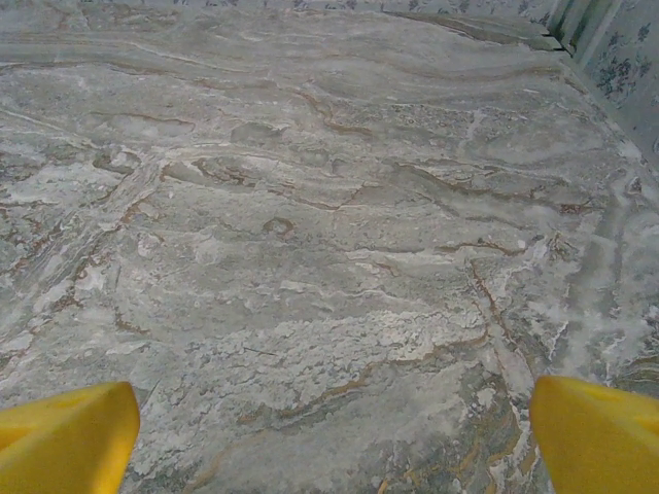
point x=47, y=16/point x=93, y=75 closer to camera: point x=93, y=75
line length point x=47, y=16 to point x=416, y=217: 0.350 m
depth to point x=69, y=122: 0.246 m
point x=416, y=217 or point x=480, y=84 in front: point x=416, y=217
